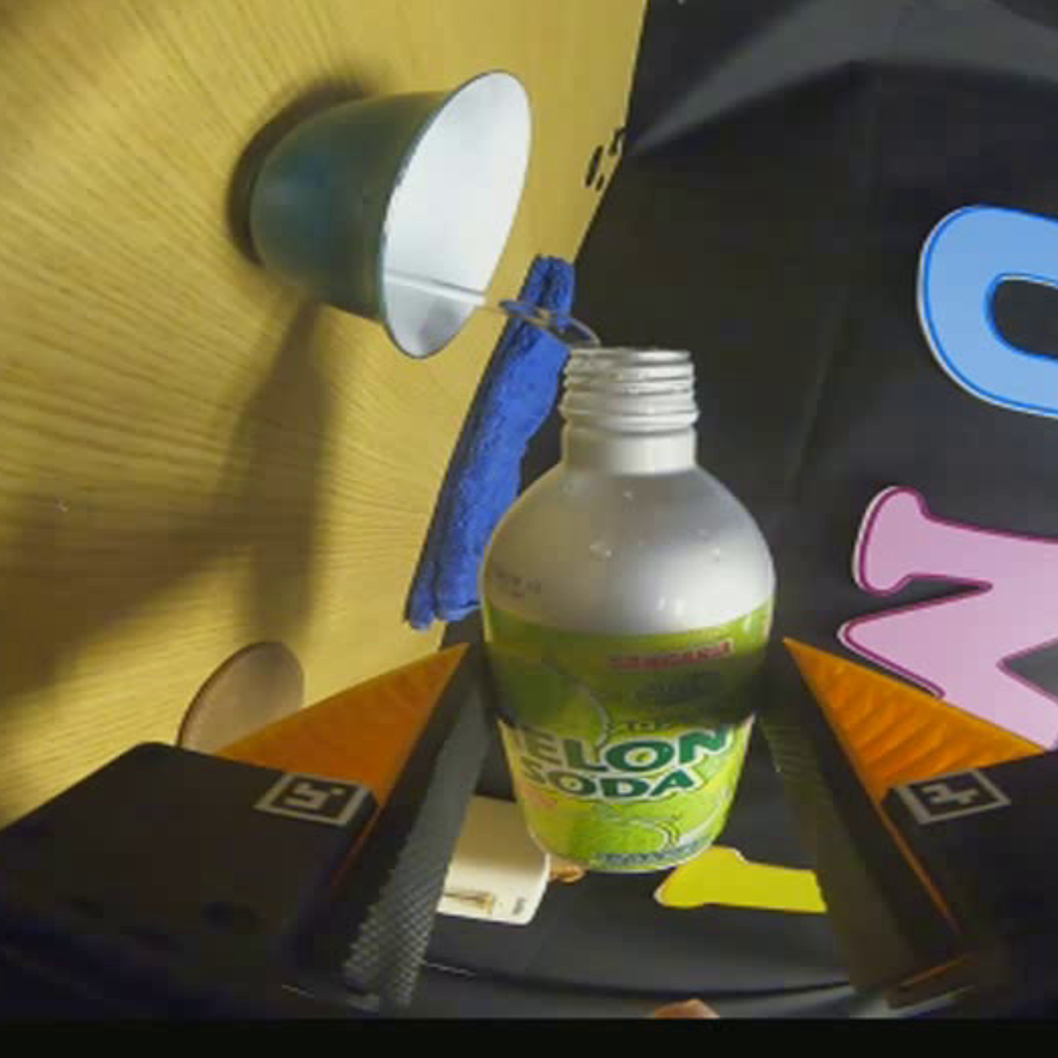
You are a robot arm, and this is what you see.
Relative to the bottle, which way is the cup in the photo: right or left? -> left
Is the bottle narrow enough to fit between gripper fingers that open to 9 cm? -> yes
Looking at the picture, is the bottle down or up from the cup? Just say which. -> down
